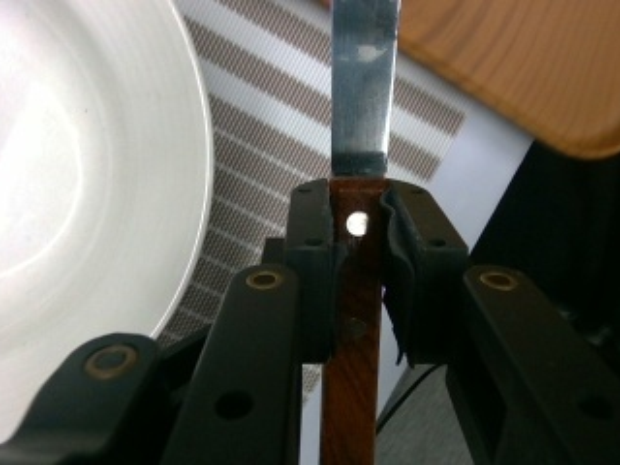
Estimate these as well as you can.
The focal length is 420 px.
Q: Find the depth of the spot at pixel column 475, row 95. Use cm. No need to be exact.
A: 18
Q: I want to know how far the spot at pixel column 202, row 55 is from the spot at pixel column 475, row 95. Use cm. No need to be exact.
A: 12
Q: Range to the spot at pixel column 59, row 351 (cm)? No need to be exact.
A: 17
Q: Where along the depth axis is the spot at pixel column 591, row 268, counting from the camera (cm)? No need to be exact.
A: 20
Q: Who's farther from the camera here, the spot at pixel column 597, row 289 or the spot at pixel column 70, row 268?
A: spot at pixel column 597, row 289
Q: What is the depth value of the spot at pixel column 202, row 55 (cm)? No need to be exact.
A: 17
Q: How far from the camera would you say the spot at pixel column 235, row 86 is (cm)? No need to be exact.
A: 18
